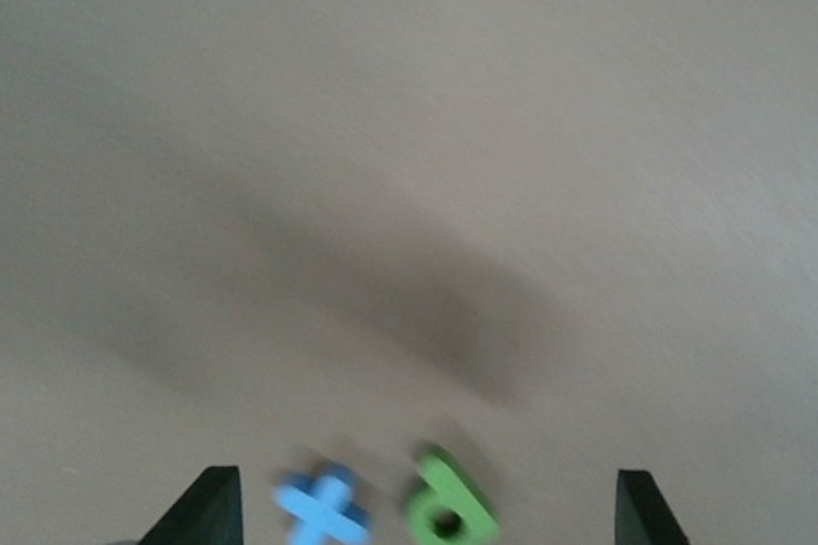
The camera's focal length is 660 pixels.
[request] In the image from the wrist camera, what shift lines the gripper up on the small green letter at x=451, y=520, in cm? Number only. Count right and down as positive.
[reply] +0.5, +2.3
[request] How far must the end effector move forward until its tips are level with the small green letter at x=451, y=520, in cm? Number only.
[reply] 4.0
